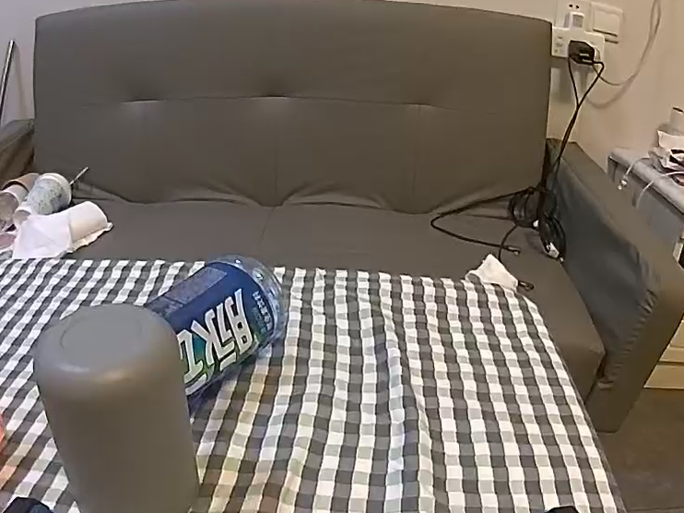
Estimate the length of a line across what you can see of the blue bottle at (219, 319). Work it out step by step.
Physical span ≈ 6.6 cm
Edge pixels: (189, 275), (247, 361)
Span in pixels = sqrt((247 - 189)^2 + (361 - 275)^2) = 104 px
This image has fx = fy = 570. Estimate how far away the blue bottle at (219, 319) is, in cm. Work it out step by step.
Depth = focal length * physical span / span in pixels = 570 * 6.6 / 104 = 36.2 cm
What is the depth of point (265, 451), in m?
0.32
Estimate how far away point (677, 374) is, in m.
1.11
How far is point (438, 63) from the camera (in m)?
1.04
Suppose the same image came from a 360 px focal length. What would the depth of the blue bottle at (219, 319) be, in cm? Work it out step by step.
Depth = focal length * physical span / span in pixels = 360 * 6.6 / 104 = 22.8 cm
